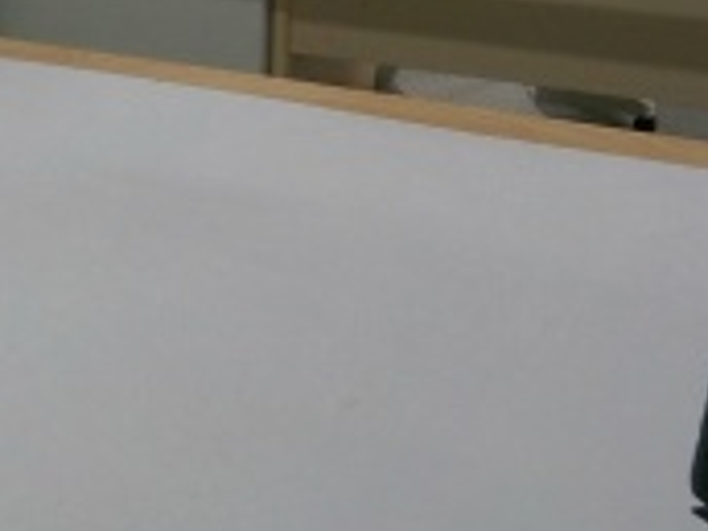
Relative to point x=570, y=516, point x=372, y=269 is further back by 0.096 m.
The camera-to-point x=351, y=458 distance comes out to 0.231 m.
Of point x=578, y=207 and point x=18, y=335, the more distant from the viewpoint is point x=578, y=207.
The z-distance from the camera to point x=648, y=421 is 0.255 m.
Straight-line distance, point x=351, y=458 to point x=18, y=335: 0.112 m.
